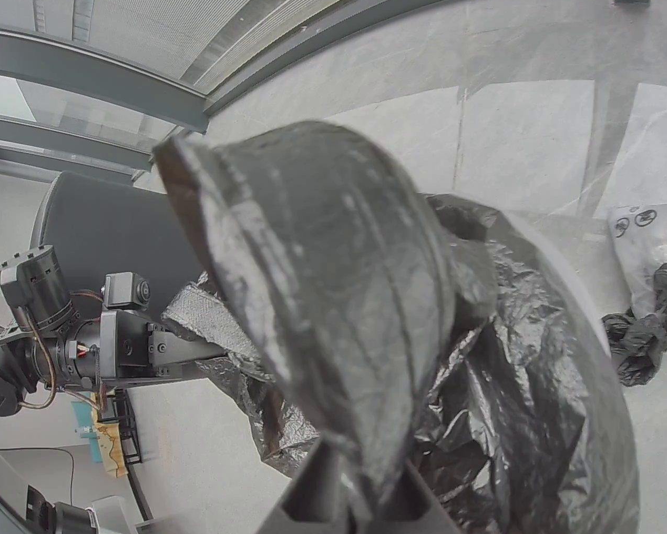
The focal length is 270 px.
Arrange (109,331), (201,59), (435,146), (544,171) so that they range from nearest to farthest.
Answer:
(109,331), (544,171), (435,146), (201,59)

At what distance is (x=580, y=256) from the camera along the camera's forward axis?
24.5 cm

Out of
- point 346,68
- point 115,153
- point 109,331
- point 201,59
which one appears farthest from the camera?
point 115,153

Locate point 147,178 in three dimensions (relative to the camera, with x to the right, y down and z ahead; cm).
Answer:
(-169.4, -80.3, 214.1)

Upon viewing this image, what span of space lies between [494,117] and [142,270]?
50.6 centimetres

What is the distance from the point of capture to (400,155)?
431 mm

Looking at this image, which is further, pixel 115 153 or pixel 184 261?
pixel 115 153

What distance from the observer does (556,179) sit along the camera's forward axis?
266mm

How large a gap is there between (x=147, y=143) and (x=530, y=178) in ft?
8.715

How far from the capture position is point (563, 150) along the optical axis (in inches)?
10.20

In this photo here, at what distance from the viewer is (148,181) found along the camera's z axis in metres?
2.083

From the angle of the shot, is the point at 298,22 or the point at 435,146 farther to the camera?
the point at 298,22

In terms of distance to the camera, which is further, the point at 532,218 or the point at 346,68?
the point at 346,68

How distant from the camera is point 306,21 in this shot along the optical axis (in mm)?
596

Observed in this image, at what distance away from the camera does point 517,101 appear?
0.299 m

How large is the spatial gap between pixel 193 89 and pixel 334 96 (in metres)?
0.888

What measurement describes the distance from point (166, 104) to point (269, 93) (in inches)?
23.73

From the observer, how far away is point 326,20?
0.553 meters

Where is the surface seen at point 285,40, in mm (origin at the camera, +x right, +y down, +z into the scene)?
(-153, -674, 669)

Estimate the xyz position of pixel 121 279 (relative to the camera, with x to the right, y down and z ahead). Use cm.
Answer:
(-18.1, 0.9, 19.8)

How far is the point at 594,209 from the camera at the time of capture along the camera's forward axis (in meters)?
0.234

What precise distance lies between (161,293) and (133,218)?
0.330 ft

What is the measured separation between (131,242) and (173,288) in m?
0.074
